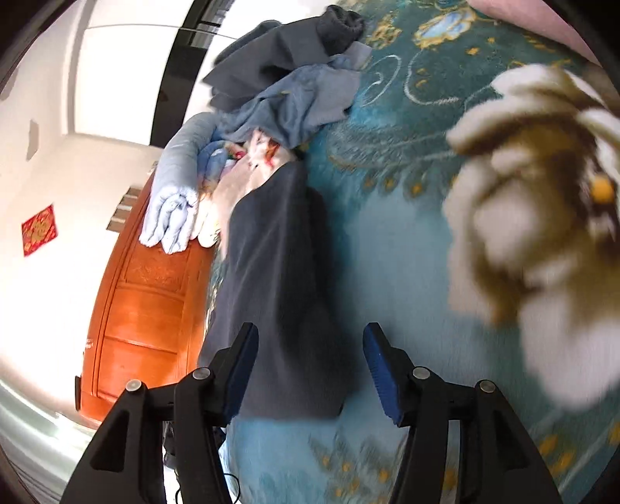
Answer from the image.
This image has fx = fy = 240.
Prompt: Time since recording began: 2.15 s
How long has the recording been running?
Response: The recording has been running for 2.15 s.

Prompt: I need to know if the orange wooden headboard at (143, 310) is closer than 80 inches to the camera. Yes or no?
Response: Yes.

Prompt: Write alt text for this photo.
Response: A two-fingered gripper reaches toward a dark folded cloth on a bed, with more fabric items piled behind it.

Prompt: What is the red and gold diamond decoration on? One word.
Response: Wall

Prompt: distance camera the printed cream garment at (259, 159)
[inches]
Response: 13.1

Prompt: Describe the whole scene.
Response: A black two-jawed gripper hovers over a bed with a teal, flower-patterned cover. A dark cloth lies between its jaws, with blue, pale and dark fabric items piled beyond it. An orange wooden headboard and white walls are visible at the left.

